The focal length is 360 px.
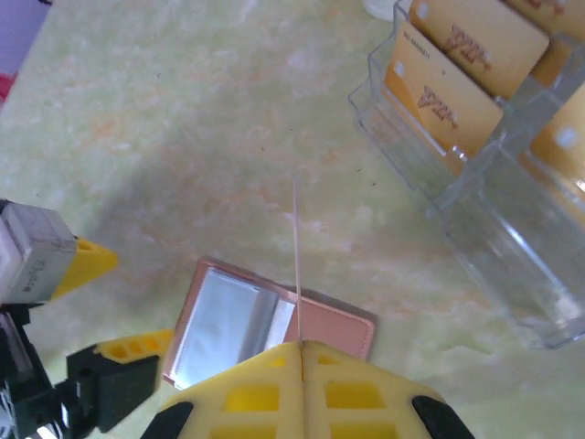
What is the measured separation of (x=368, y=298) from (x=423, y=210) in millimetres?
72

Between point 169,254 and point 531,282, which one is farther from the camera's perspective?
point 169,254

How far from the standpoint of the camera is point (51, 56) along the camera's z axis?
1.684 ft

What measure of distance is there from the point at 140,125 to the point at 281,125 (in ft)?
0.592

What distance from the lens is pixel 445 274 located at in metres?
0.232

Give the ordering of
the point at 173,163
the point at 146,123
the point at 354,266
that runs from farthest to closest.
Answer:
the point at 146,123 > the point at 173,163 > the point at 354,266

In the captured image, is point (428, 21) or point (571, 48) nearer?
point (571, 48)

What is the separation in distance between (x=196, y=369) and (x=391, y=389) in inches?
9.87

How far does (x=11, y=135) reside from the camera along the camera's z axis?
50.5cm

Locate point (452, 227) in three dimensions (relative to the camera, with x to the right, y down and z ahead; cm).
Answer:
(10.5, 0.5, 23.7)

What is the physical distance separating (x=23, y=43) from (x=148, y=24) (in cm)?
33.1

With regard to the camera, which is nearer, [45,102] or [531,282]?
[531,282]

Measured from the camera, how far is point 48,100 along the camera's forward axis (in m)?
0.486

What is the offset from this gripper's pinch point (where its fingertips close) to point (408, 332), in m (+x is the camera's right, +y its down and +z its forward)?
(0.072, 0.037, 0.140)

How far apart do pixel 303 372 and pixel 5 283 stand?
7.22 inches

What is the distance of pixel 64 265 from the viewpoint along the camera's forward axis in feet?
0.641

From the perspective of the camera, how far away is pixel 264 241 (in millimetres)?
293

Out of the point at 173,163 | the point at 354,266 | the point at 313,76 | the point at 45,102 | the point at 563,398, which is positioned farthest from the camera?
the point at 45,102

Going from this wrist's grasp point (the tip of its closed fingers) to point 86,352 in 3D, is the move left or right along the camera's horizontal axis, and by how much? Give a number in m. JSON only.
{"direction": "left", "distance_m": 0.123}

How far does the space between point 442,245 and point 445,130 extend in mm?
75

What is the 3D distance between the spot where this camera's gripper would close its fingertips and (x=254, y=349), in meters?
0.186

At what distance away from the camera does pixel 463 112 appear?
19.5 cm

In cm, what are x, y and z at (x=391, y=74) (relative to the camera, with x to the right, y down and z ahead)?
(6.4, -9.6, 23.5)

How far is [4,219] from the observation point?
18.2 cm

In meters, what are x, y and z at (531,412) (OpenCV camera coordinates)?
(0.132, 0.107, 0.197)

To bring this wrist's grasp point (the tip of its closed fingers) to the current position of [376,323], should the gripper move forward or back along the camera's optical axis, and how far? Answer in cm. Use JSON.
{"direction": "forward", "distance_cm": 14.9}

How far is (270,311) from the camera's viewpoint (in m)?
0.269
